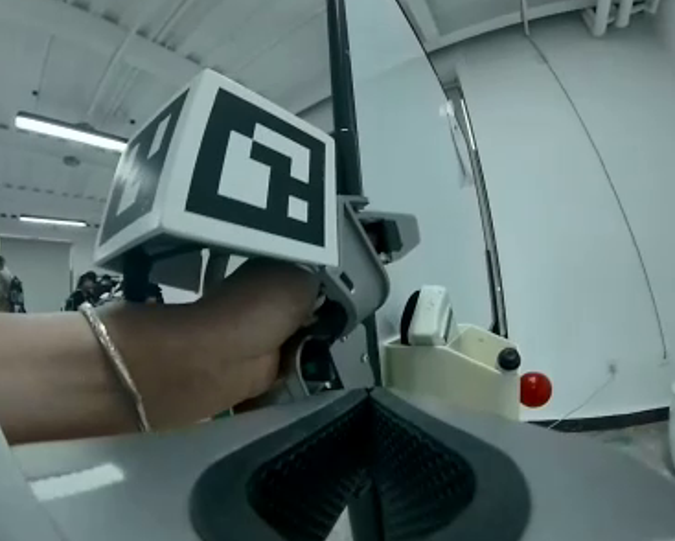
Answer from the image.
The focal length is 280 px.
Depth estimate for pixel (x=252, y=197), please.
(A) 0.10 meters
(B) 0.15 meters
(A)

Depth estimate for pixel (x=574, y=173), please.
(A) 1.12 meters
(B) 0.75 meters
(A)

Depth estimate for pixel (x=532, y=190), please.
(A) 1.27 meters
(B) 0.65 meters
(A)

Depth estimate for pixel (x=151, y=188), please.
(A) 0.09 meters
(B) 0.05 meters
(A)

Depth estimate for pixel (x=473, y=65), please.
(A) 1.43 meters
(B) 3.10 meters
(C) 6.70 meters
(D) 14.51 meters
(A)

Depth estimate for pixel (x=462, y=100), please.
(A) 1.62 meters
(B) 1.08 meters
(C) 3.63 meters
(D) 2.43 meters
(A)

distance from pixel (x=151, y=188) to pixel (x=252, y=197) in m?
0.04 meters

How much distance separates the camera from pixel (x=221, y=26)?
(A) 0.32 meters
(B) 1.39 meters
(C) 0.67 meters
(B)

